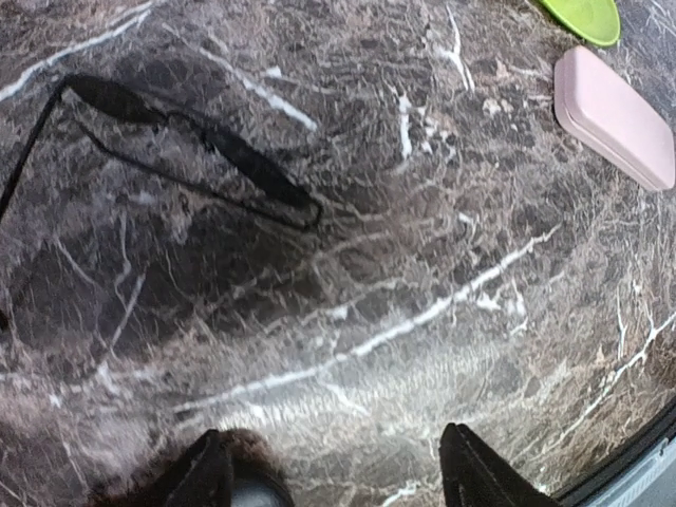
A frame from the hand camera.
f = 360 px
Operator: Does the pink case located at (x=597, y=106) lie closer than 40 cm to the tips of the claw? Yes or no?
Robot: yes
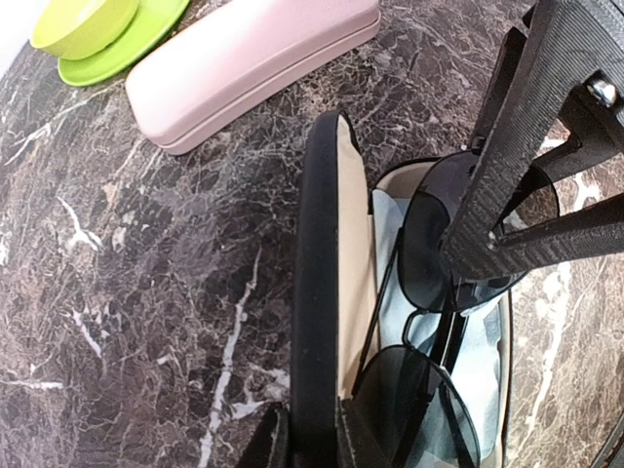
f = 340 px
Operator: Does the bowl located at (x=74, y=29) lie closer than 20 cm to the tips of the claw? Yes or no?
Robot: no
